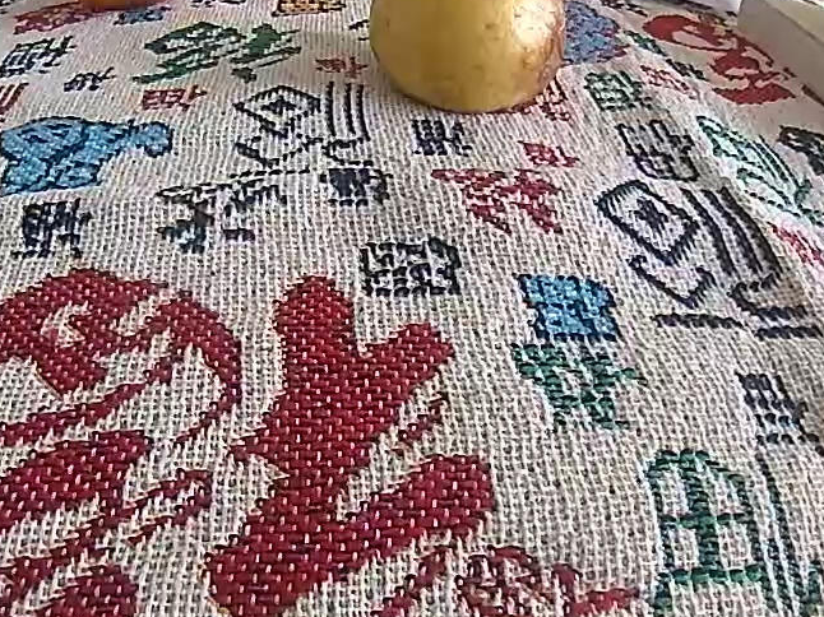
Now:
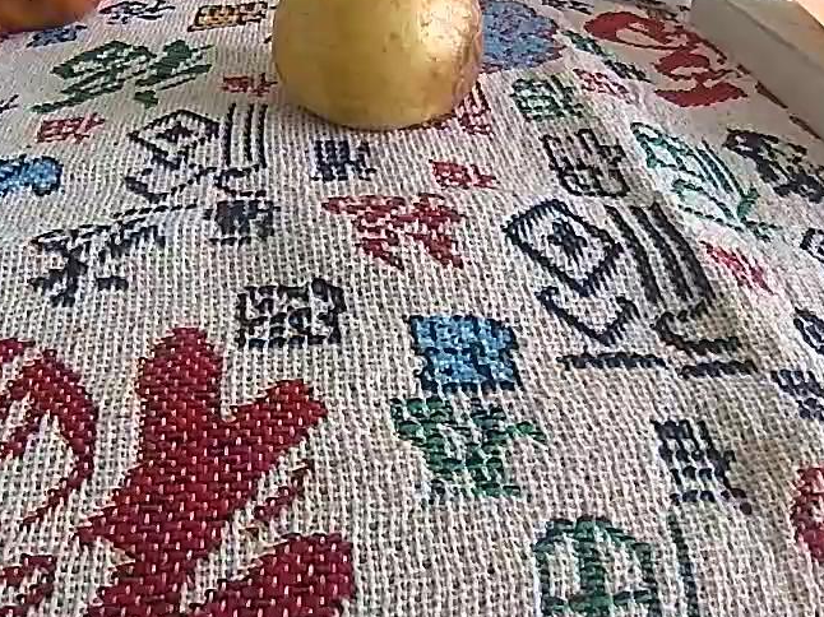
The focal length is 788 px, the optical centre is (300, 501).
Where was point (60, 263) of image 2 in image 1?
[187, 214]
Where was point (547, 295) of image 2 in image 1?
[637, 262]
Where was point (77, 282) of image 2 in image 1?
[204, 232]
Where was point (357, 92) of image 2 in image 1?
[454, 76]
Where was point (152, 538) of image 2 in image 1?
[304, 456]
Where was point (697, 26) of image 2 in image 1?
[745, 30]
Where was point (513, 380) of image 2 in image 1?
[614, 333]
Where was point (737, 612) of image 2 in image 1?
[820, 536]
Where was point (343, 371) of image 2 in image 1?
[466, 318]
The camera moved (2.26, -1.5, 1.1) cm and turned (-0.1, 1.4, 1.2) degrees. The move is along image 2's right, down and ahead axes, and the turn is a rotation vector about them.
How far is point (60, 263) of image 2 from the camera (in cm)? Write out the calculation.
Match in image 1: (187, 214)
Lens distortion: too large to triangulate
Depth by eye ≈ 17.6 cm
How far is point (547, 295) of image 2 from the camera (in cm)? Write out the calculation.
Match in image 1: (637, 262)
Lens distortion: too large to triangulate
Depth by eye ≈ 17.1 cm
